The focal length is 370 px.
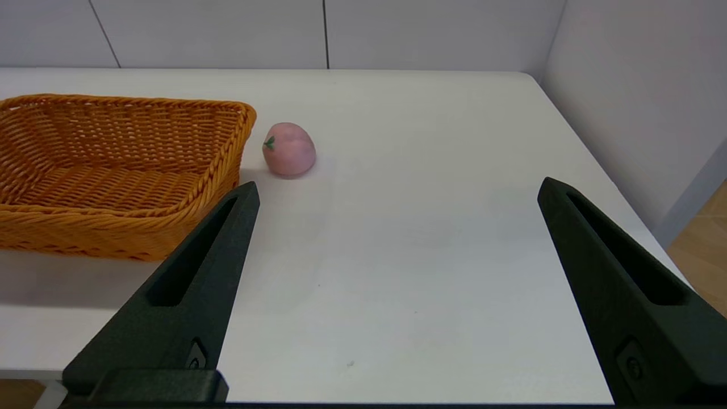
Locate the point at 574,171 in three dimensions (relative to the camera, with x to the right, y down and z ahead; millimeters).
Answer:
(247, -41, 429)

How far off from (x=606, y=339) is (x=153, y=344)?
0.324ft

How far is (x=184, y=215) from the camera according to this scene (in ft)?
0.91

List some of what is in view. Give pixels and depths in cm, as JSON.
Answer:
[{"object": "orange-brown wicker basket", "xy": [116, 170], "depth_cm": 43.2}, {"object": "pink peach", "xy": [288, 148], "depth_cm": 40.4}]

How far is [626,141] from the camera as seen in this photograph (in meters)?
0.44

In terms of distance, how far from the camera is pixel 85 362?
6.4 cm

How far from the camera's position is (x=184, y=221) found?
279 millimetres

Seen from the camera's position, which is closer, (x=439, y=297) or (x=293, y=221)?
(x=439, y=297)

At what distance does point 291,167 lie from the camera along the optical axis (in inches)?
16.17

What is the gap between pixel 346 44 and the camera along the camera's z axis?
2.111ft

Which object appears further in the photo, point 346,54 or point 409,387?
point 346,54

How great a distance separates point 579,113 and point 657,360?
0.57 meters

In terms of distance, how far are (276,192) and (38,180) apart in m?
0.28

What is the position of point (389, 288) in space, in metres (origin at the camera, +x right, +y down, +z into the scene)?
(0.021, 0.068, 0.305)

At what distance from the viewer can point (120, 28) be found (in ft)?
2.10

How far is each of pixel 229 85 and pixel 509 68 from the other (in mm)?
496

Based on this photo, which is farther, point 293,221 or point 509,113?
point 509,113

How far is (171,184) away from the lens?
41.0cm
